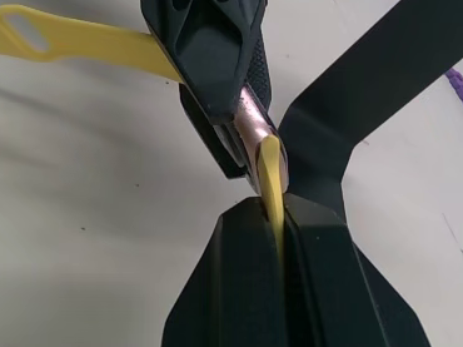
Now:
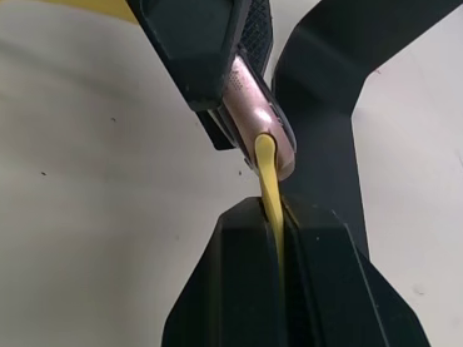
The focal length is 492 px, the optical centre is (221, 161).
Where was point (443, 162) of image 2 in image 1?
[429, 223]
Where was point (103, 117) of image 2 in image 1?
[129, 183]
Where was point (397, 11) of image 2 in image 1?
[374, 92]
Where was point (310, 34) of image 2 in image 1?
[303, 112]
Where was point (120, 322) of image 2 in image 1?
out of view
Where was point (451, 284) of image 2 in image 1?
[438, 334]
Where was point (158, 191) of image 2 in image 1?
[174, 244]
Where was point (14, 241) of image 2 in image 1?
[61, 281]
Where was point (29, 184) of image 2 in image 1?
[72, 236]
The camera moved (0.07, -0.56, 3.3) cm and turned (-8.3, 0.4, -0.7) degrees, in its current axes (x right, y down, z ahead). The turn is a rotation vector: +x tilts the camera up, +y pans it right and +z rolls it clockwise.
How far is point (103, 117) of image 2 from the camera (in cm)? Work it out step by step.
Match in image 1: (129, 183)
Lens distortion: small
Without the rotation = (129, 183) rotated by (8.3, -0.4, 0.7) degrees = (125, 110)
Shift in x = 125 - 103 = 22 px
Pixels from centre = 125 - 221 = -96 px
Depth = (focal length · move right - pixels from centre · move ahead) / shift = (492 · 0.07 - (-96) · 3.3) / 22 = (34.44 - (-316.8)) / 22 = 351.24 / 22 = 16.0 cm
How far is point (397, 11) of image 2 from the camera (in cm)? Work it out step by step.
Match in image 1: (374, 92)
Lens distortion: small
Without the rotation = (374, 92) rotated by (8.3, -0.4, 0.7) degrees = (376, 19)
Shift in x = 376 - 397 = -21 px
Pixels from centre = 376 - 221 = 155 px
Depth = (focal length · move right - pixels from centre · move ahead) / shift = (492 · 0.07 - 155 · 3.3) / (-21) = (34.44 - 511.5) / (-21) = -477.06 / (-21) = 22.7 cm
